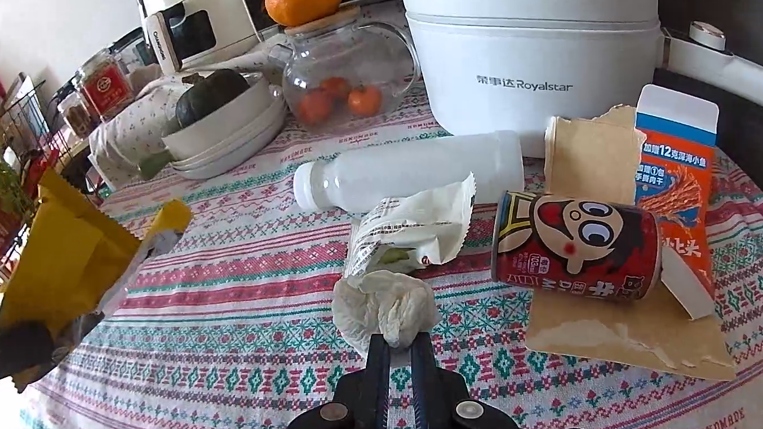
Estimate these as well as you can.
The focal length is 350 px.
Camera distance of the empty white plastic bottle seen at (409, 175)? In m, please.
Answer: 0.220 m.
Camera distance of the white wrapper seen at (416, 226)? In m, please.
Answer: 0.188 m.
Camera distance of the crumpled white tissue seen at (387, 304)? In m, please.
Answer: 0.122 m.
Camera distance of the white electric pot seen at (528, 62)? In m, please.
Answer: 0.182 m.
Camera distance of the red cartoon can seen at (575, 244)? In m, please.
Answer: 0.144 m.
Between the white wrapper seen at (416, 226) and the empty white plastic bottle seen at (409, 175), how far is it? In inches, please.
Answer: 1.9 in.
